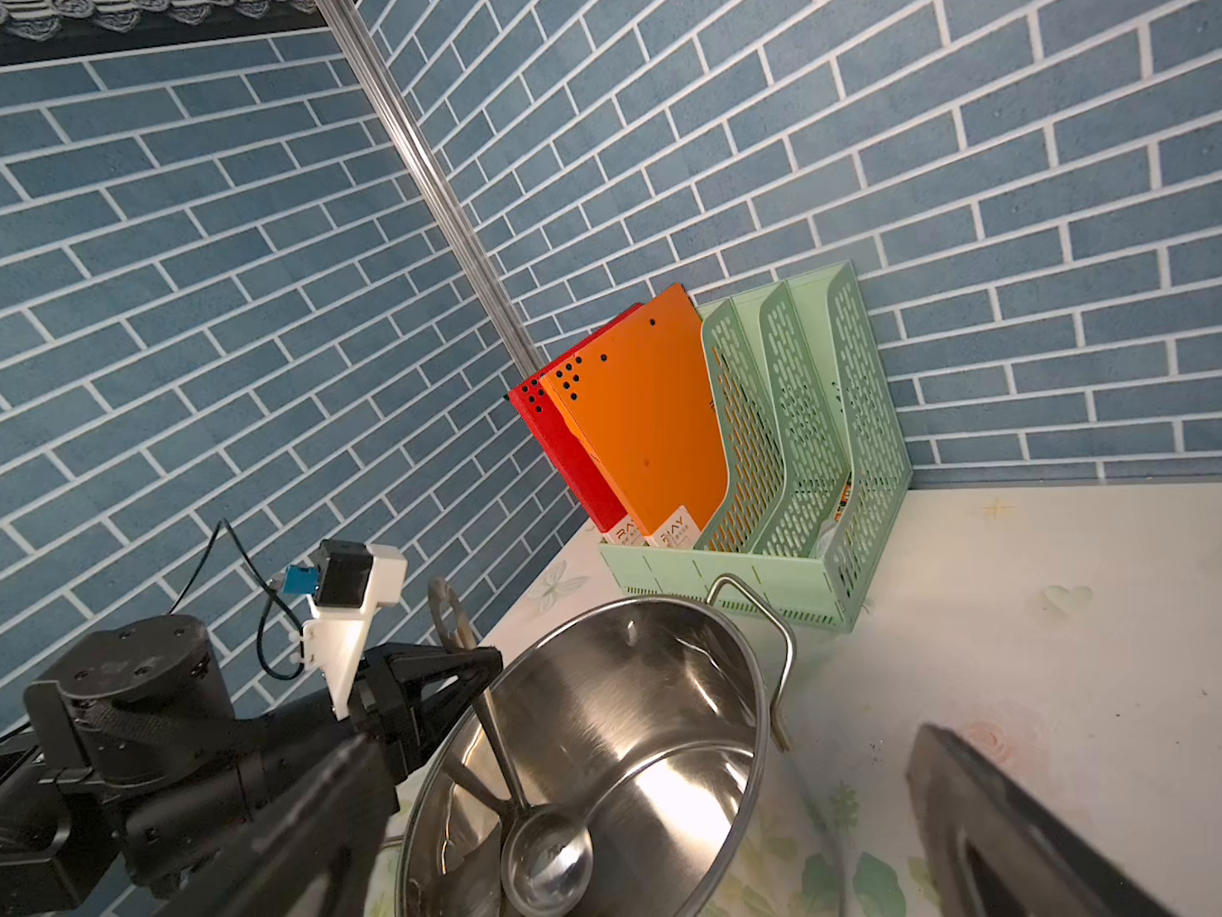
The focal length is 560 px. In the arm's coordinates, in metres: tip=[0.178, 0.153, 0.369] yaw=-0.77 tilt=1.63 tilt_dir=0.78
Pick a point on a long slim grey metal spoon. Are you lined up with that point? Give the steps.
Long slim grey metal spoon: pixel (503, 750)
Going straight down, the gripper lands: below the picture
Gap right in the picture ≈ -0.224 m
Gap up in the picture ≈ 0.251 m
Picture right, in the arm's axes = (cos(yaw), sin(yaw)) = (cos(-0.77), sin(-0.77)) = (0.718, -0.696)
Picture up, in the arm's axes = (-sin(yaw), cos(yaw)) = (0.696, 0.718)
Move = gap right × picture right + gap up × picture up = -0.224 × (0.718, -0.696) + 0.251 × (0.696, 0.718) = (0.014, 0.336) m
Goal = tip + move = (0.178, 0.153) + (0.014, 0.336) = (0.192, 0.489) m
Length of the move = √(0.014² + 0.336²) = 0.336 m
Lined up (within 0.02 m)? 0.336 ≥ 0.02, so no
